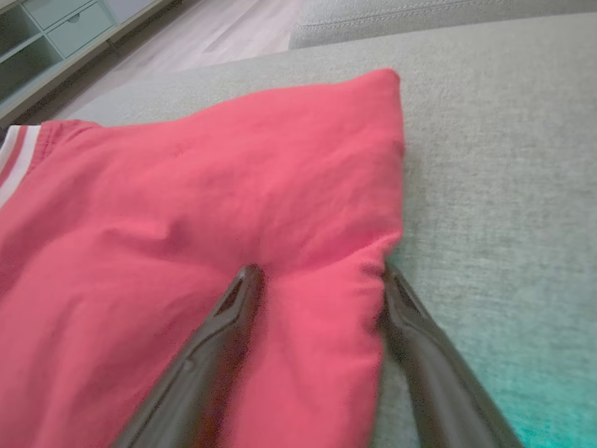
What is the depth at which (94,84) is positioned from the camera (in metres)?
1.931

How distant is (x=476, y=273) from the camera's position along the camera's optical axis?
8.6 centimetres

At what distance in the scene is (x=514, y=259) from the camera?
84mm

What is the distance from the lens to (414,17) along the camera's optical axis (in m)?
0.376

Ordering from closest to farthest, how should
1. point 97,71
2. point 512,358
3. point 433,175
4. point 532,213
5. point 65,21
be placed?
point 512,358, point 532,213, point 433,175, point 65,21, point 97,71

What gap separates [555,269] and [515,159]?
0.045 m

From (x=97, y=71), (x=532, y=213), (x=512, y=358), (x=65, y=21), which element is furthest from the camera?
(x=97, y=71)

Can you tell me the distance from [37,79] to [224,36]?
100.6 cm

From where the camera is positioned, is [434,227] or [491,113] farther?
[491,113]

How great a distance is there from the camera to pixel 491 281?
0.272ft

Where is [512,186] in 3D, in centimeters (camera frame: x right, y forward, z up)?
(7.2, 10.0, 1.2)

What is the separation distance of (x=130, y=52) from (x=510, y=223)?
8.688ft

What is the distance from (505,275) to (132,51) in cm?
265.3

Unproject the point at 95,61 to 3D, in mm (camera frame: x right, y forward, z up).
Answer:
(-1312, 2089, 1051)

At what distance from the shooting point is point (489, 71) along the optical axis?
14.8cm

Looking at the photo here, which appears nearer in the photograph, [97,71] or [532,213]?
[532,213]

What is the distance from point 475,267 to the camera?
87 mm

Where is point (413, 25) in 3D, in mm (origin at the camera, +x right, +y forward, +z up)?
(139, 379, 239)

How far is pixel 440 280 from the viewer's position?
8.8 centimetres

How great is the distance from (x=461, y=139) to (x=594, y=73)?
0.225 ft

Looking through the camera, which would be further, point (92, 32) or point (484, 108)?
point (92, 32)

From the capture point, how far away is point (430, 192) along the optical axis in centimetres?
10.9
